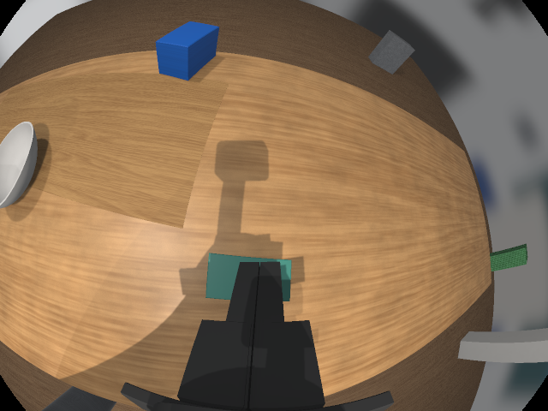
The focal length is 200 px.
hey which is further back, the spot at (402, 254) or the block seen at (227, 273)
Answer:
The spot at (402, 254) is deeper.
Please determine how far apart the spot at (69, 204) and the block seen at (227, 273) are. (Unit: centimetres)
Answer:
Roughly 21.0 centimetres.
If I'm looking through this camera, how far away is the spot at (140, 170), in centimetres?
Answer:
Approximately 18.6 centimetres.
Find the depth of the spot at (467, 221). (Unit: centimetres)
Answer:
37.2 centimetres.
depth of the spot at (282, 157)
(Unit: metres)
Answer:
Roughly 0.242 metres.
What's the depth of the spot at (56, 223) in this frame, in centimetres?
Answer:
Estimated at 13.4 centimetres.
